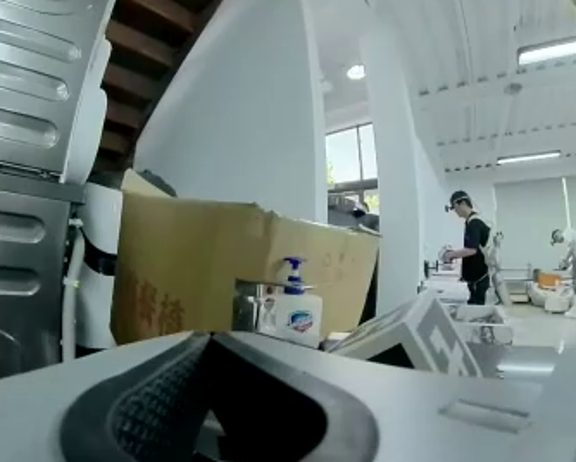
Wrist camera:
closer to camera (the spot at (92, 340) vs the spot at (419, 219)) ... spot at (92, 340)
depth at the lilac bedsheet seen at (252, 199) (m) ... No lilac bedsheet visible.
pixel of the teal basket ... No teal basket visible.
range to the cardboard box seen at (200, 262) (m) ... 0.412
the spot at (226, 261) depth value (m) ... 0.395
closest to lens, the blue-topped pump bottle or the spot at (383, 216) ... blue-topped pump bottle
